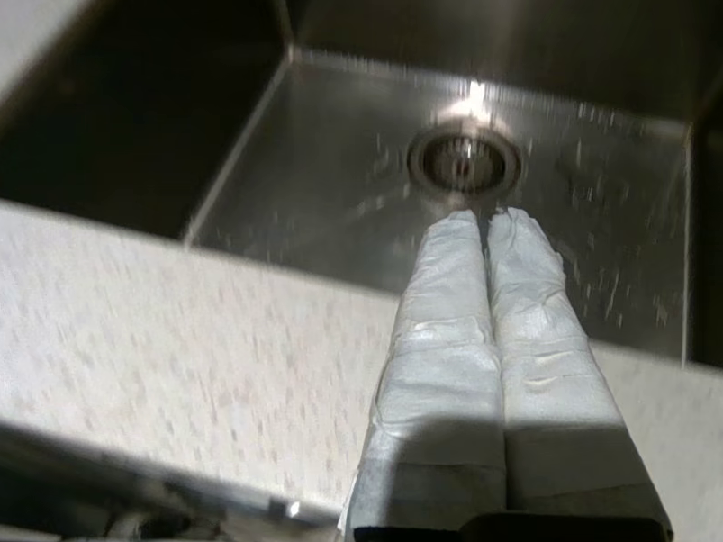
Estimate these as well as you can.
**What is the depth value of the surface at 186,56 (m)?**
0.545 m.

**Say the depth of the surface at 126,76. [m]**
0.474 m.

**Can you tell how far the surface at 193,468 is from the camera (m)?**
0.247 m.

**Depth reading at the surface at 330,474 (m)?**
0.239 m.

**I'd like the distance from the camera to the surface at 111,71. [m]**
0.458 m.

**If you stretched a string from the surface at 330,474 straight to the surface at 111,71, how long would it be (m)?**
0.365 m.

**How much distance lies between the surface at 193,468 and the surface at 126,76, point to point (m)?**
0.345 m.

